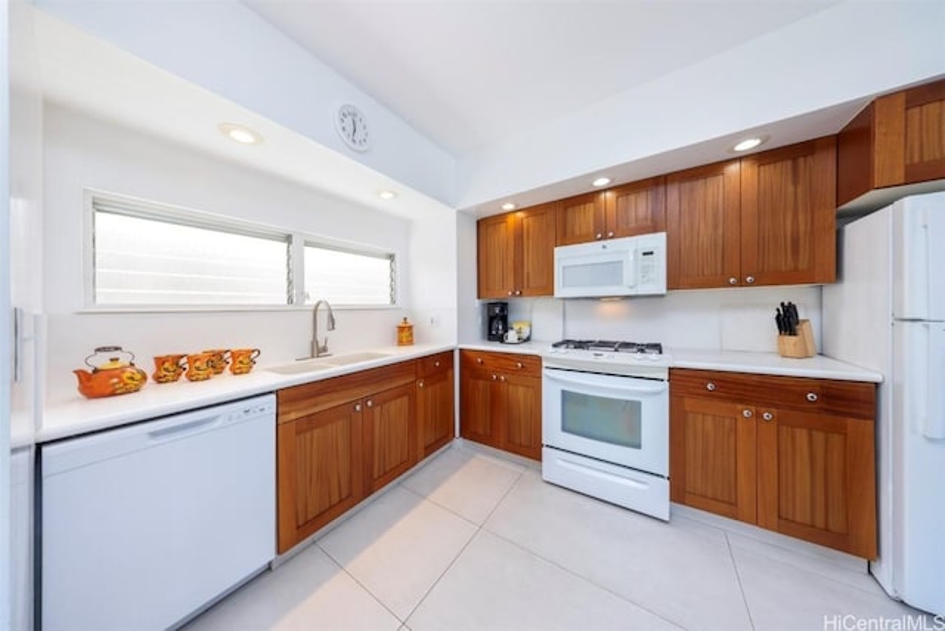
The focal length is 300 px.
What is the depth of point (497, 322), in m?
3.003
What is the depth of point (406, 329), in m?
2.817
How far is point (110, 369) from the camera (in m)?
1.256
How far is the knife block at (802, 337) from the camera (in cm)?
175.3
